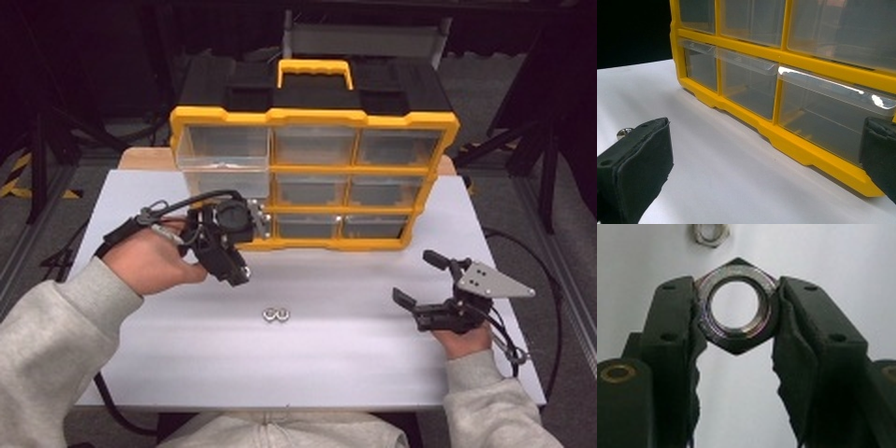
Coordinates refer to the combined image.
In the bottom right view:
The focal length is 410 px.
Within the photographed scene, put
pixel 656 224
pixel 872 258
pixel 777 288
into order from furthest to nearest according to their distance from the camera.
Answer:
pixel 872 258 > pixel 656 224 > pixel 777 288

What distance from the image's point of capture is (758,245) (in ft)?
0.838

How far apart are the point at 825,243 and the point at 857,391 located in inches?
7.55

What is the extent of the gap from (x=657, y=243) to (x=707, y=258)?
1.29 inches

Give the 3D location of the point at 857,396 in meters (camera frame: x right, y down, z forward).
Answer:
(0.022, 0.012, 0.084)

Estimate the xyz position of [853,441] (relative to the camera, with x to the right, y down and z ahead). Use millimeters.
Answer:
(22, 22, 87)

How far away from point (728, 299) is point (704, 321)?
0.144 m

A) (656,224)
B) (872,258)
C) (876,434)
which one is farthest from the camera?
(872,258)

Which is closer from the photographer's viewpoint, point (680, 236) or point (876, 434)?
point (876, 434)

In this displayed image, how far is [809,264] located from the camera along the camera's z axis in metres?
0.261

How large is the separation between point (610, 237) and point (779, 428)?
16.5cm

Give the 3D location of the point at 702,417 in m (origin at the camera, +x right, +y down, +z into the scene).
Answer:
(-0.030, 0.054, 0.267)

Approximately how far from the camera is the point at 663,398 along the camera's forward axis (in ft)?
0.282

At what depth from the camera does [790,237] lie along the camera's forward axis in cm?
25.7

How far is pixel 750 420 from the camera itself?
0.272 m

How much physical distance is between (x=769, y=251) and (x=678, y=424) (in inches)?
7.31

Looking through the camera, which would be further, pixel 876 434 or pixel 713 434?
pixel 713 434

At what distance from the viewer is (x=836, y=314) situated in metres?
0.095

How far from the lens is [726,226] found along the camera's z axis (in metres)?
0.244

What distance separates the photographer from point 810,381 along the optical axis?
0.086m

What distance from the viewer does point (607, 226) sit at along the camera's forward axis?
24.2cm

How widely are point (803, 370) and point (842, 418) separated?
1.3cm
